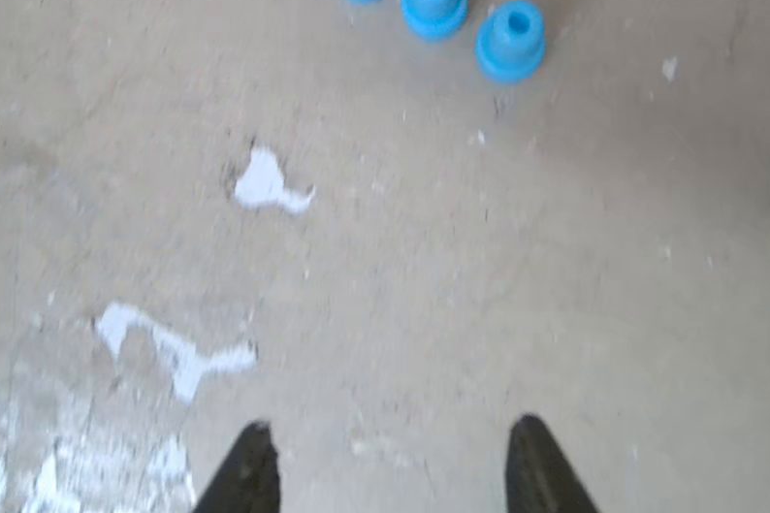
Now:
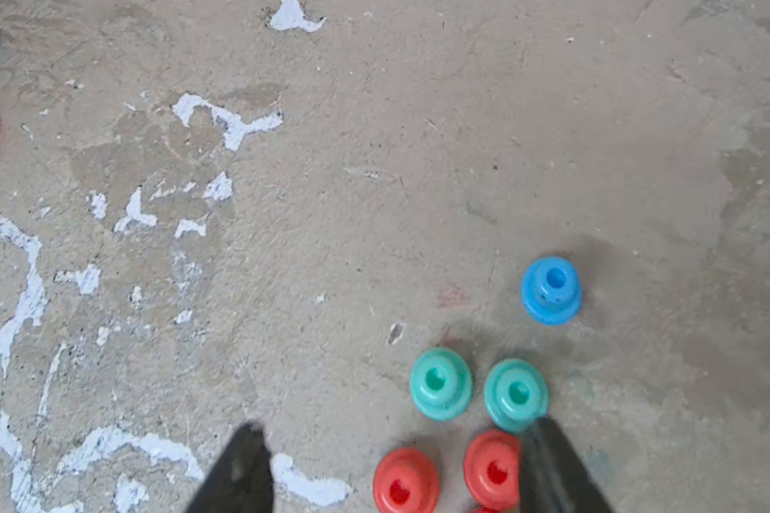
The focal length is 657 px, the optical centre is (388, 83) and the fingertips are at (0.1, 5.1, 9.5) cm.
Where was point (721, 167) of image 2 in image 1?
out of view
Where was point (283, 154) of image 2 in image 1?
[258, 412]
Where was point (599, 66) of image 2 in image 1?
[705, 299]
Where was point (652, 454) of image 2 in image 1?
out of view
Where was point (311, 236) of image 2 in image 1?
out of view
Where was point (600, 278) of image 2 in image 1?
out of view
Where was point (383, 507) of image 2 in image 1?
out of view
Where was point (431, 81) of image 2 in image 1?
[468, 308]
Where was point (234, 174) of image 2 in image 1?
[188, 438]
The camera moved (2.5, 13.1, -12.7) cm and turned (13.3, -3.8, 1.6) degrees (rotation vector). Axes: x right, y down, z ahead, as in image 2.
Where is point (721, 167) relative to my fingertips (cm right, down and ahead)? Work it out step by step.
Match in image 1: out of view, so can't triangulate
Estimated depth ≈ 30.8 cm
Right of the camera ≈ 15.6 cm
Down from the camera ≈ 3.7 cm
From the fingertips = (right, down, depth) - fingertips = (15.6, 3.7, 30.8) - (0.1, 5.1, 9.5) = (15.5, -1.4, 21.3) cm
Would the fingertips close on that exact spot? no
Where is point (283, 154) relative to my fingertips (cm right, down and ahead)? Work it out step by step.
Match in image 1: (258, 412)
Lens distortion: small
With the camera's turn undone = (258, 412) rotated by (-13.3, 3.8, -1.6) degrees = (298, 630)
Parallax in y = 630 - 154 = 476 px
Pixels from centre = 630 - 83 = 547 px
Depth = (focal length × move down - pixels from centre × move ahead) / parallax = (657 × 13.1 - 547 × (-12.7)) / 476 = (8606.7 - (-6946.9)) / 476 = 15553.6 / 476 = 32.7 cm
Right of the camera ≈ -5.2 cm
Down from the camera ≈ 3.3 cm
From the fingertips = (right, down, depth) - fingertips = (-5.2, 3.3, 32.7) - (0.1, 5.1, 9.5) = (-5.3, -1.8, 23.2) cm
Would the fingertips close on that exact spot? no
